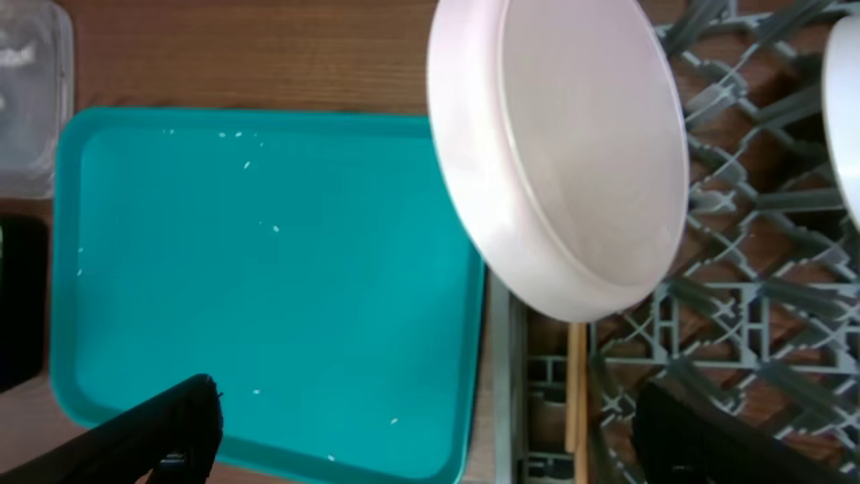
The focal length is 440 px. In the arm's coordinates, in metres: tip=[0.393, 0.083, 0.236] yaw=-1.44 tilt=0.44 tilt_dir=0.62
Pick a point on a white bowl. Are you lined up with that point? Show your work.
White bowl: pixel (556, 118)
Going straight down, the gripper lands at: (485, 294)
Error right in the image ≈ 0.033 m
Error up in the image ≈ 0.079 m
Image right, in the arm's axes = (cos(yaw), sin(yaw)) = (cos(-1.44), sin(-1.44)) = (0.130, -0.991)
Image up, in the arm's axes = (-sin(yaw), cos(yaw)) = (0.991, 0.130)
Move = error right × image right + error up × image up = 0.033 × (0.130, -0.991) + 0.079 × (0.991, 0.130) = (0.083, -0.022) m
New position = tip + move = (0.393, 0.083) + (0.083, -0.022) = (0.476, 0.061) m
Length of the move = √(0.083² + (-0.022)²) = 0.086 m
Lined up (within 0.02 m)? 0.086 ≥ 0.02, so no
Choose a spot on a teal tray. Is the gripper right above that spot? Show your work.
Teal tray: pixel (270, 266)
Going straight down, the gripper lands at: (485, 294)
Error right in the image ≈ -0.194 m
Error up in the image ≈ 0.000 m
Image right, in the arm's axes = (cos(yaw), sin(yaw)) = (cos(-1.44), sin(-1.44)) = (0.130, -0.991)
Image up, in the arm's axes = (-sin(yaw), cos(yaw)) = (0.991, 0.130)
Move = error right × image right + error up × image up = -0.194 × (0.130, -0.991) + 0.000 × (0.991, 0.130) = (-0.025, 0.192) m
New position = tip + move = (0.393, 0.083) + (-0.025, 0.192) = (0.368, 0.275) m
Length of the move = √((-0.025)² + 0.192²) = 0.194 m
Lined up (within 0.02 m)? 0.194 ≥ 0.02, so no
